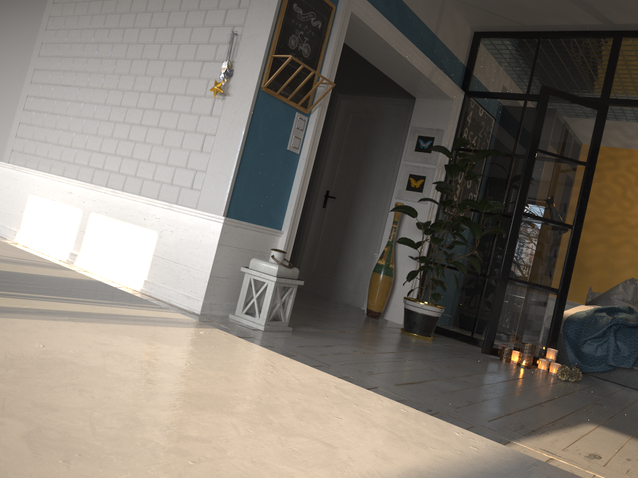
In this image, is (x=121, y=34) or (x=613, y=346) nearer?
(x=121, y=34)

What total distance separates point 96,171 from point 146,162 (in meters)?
0.54

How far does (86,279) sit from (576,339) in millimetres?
5403

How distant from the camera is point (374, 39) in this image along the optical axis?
15.0ft

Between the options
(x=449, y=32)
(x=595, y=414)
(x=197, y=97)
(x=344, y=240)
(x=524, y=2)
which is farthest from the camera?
(x=344, y=240)

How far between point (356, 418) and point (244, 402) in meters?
0.07

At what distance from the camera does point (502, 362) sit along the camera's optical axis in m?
4.74

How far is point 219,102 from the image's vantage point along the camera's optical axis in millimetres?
3699

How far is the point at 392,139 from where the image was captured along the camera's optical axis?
6467 millimetres

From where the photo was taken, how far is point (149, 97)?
4095mm

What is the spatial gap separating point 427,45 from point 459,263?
193 centimetres

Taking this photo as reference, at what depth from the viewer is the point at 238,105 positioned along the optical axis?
3596 millimetres

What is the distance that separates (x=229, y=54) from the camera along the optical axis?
371cm

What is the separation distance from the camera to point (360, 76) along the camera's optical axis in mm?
6664

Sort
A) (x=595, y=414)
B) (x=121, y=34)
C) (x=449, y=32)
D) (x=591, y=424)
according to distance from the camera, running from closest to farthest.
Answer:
(x=591, y=424) < (x=595, y=414) < (x=121, y=34) < (x=449, y=32)

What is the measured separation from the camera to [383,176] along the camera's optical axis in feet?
21.2

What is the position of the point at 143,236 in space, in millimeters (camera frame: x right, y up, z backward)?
(-1162, 17, -3950)

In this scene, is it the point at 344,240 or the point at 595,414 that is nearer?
the point at 595,414

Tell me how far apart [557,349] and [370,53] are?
3177 millimetres

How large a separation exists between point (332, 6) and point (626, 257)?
522cm

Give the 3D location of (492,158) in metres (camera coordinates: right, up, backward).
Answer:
(1.64, 0.77, -5.57)

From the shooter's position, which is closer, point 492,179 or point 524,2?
point 524,2

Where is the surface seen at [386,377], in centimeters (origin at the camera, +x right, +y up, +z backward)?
(34, -70, -306)
